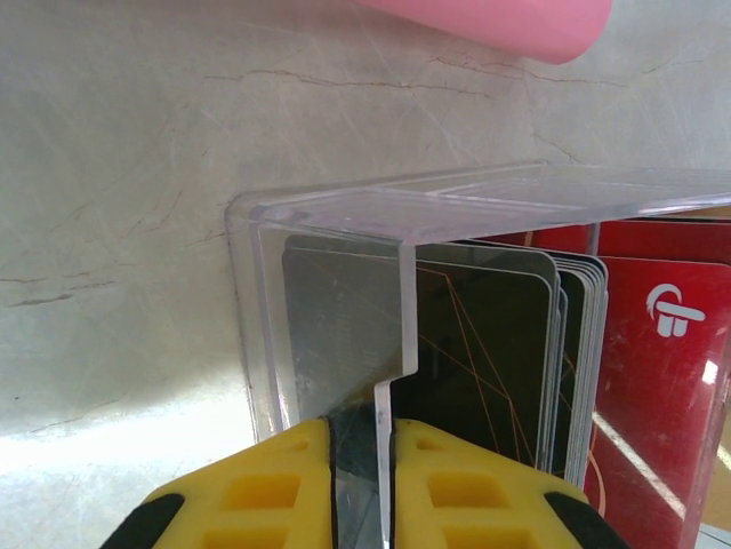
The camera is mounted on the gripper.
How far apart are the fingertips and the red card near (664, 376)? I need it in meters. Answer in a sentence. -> The red card near (664, 376) is located 0.061 m from the end effector's fingertips.
